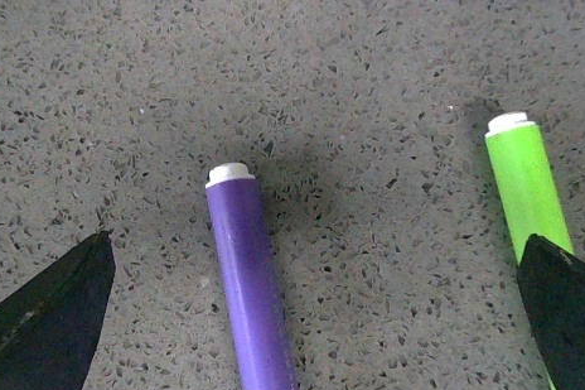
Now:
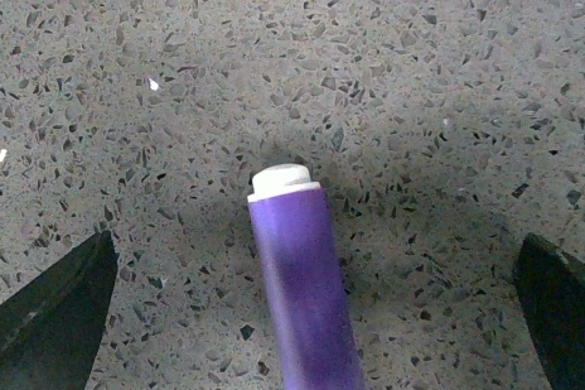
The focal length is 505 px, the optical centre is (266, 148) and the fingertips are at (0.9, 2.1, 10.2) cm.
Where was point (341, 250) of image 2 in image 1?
[270, 224]
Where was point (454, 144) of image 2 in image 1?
[347, 152]
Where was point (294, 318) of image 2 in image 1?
[236, 266]
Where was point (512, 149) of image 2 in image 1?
[386, 156]
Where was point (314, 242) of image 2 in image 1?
[251, 216]
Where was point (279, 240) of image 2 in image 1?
[226, 213]
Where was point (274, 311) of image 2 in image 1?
[222, 264]
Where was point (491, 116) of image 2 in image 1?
[372, 133]
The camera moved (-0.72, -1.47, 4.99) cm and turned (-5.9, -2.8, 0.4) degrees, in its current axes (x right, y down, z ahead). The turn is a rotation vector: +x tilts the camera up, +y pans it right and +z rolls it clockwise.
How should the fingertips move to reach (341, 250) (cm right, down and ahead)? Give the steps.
In image 1: (270, 224)
Lens distortion: small
Corrected for the turn = (270, 224) rotated by (5.9, 2.8, -0.4) degrees = (295, 171)
Parallax in y = 171 - 250 = -79 px
Pixels from centre = 171 - 148 = 23 px
Depth = (focal length × move down - pixels from centre × move ahead) / parallax = (505 × (-1.47) - 23 × 4.99) / (-79) = (-742.35 - 114.77) / (-79) = -857.12 / (-79) = 10.8 cm
Right of the camera = (x - centre x) × depth / focal length = (341 - 266) × 10.8 / 505 = 1.6 cm
Down from the camera = (y - centre y) × depth / focal length = (250 - 148) × 10.8 / 505 = 2.2 cm
Offset = (right, down, depth) - fingertips = (1.6, 2.2, 10.8) - (0.9, 2.1, 10.2) = (0.7, 0.1, 0.6) cm
Between the fingers? maybe
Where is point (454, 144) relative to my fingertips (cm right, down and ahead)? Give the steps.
In image 1: (347, 152)
Lens distortion: small
Corrected for the turn = (347, 152) rotated by (5.9, 2.8, -0.4) degrees = (373, 99)
Parallax in x = 373 - 454 = -81 px
Pixels from centre = 373 - 266 = 107 px
Depth = (focal length × move right - pixels from centre × move ahead) / parallax = (505 × (-0.72) - 107 × 4.99) / (-81) = (-363.6 - 533.93) / (-81) = -897.53 / (-81) = 11.1 cm
Right of the camera = (x - centre x) × depth / focal length = (454 - 266) × 11.1 / 505 = 4.1 cm
Down from the camera = (y - centre y) × depth / focal length = (144 - 148) × 11.1 / 505 = -0.1 cm
Offset = (right, down, depth) - fingertips = (4.1, -0.1, 11.1) - (0.9, 2.1, 10.2) = (3.2, -2.2, 0.9) cm
Between the fingers? no
